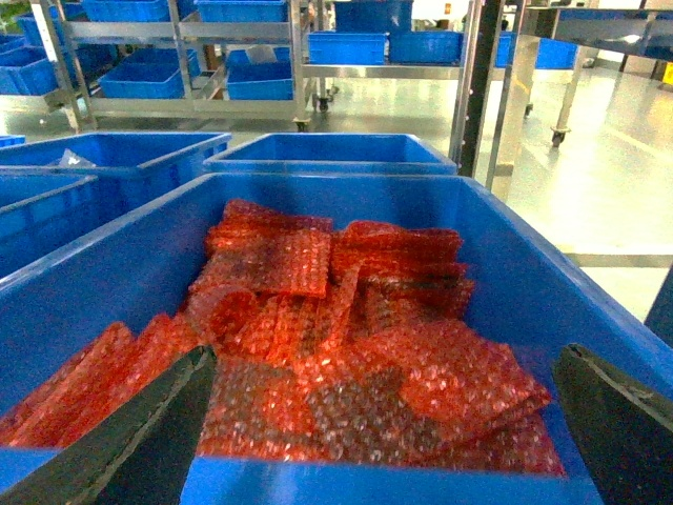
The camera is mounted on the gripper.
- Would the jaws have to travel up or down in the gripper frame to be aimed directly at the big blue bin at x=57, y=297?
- You'd move down.
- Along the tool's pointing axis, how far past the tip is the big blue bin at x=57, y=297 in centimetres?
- Around 14.4 cm to go.
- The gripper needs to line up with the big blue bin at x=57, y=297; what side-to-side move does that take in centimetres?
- 19.4 cm to the left.
